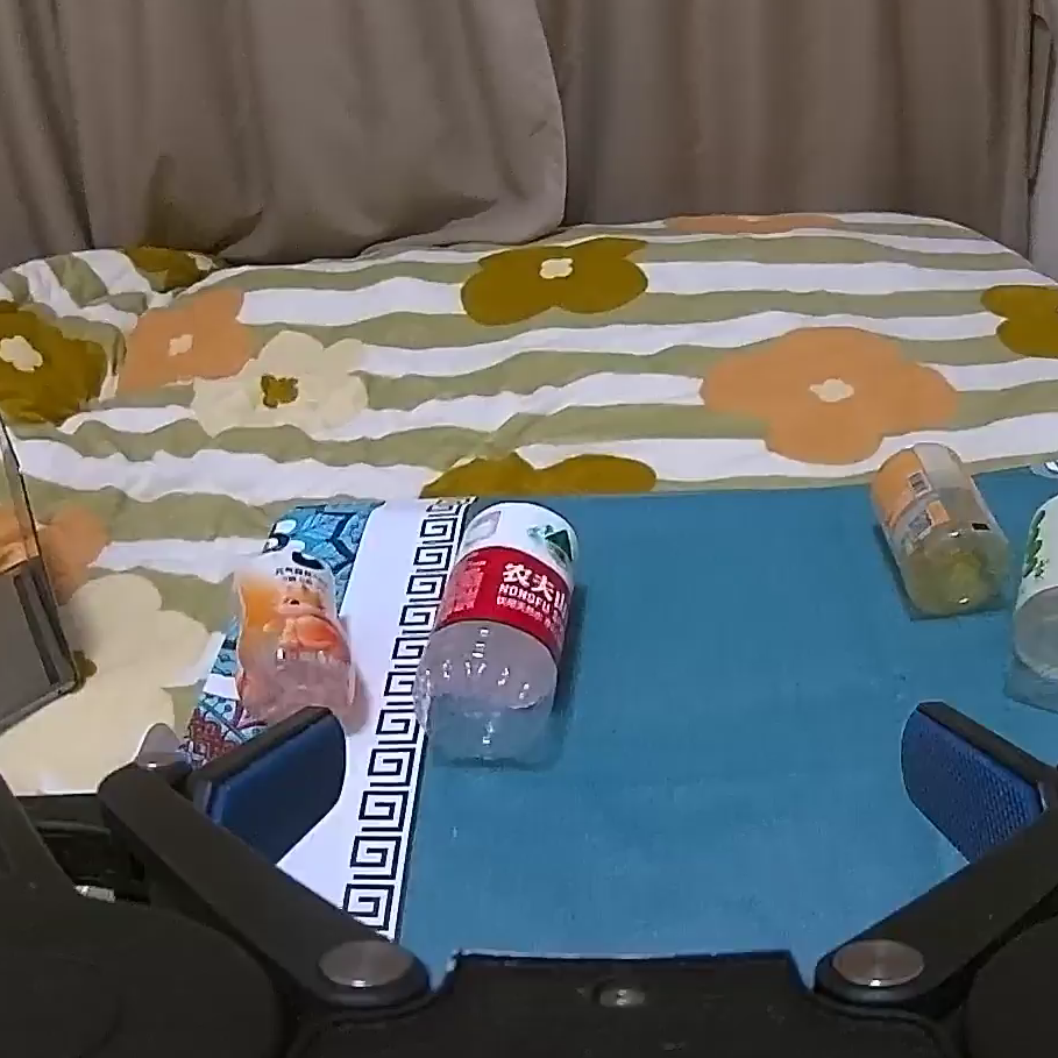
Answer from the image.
Question: If columns are counted from the image's left edge, is the orange-pink cup near (x=295, y=630)'s column number minus the red-label cup near (x=501, y=630)'s negative or positive?
[A] positive
[B] negative
Answer: B

Question: Were the yellow cup near (x=943, y=532) and the orange-pink cup near (x=295, y=630) swapped, would the camera then see the yellow cup near (x=943, y=532) to the right or left of the orange-pink cup near (x=295, y=630)?
[A] left
[B] right
Answer: A

Question: A box must be placed so both the yellow cup near (x=943, y=532) and the red-label cup near (x=501, y=630) are to its left in the image. Which one should it sit just beside, the red-label cup near (x=501, y=630) or the yellow cup near (x=943, y=532)?
[A] the red-label cup
[B] the yellow cup
Answer: B

